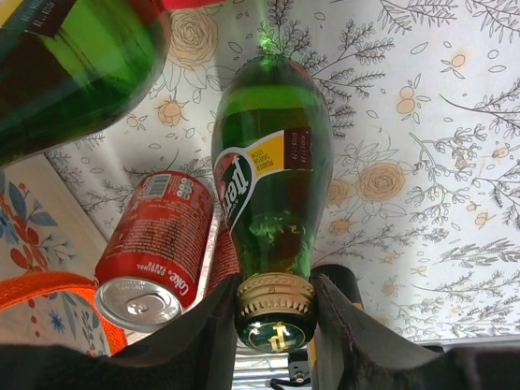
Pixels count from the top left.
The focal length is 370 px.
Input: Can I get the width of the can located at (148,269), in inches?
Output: Approximately 2.5 in.
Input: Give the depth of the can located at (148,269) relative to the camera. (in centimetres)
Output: Approximately 21.5 cm.
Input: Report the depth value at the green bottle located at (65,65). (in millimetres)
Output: Approximately 131 mm.
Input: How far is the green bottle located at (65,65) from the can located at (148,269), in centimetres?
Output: Approximately 11.9 cm.
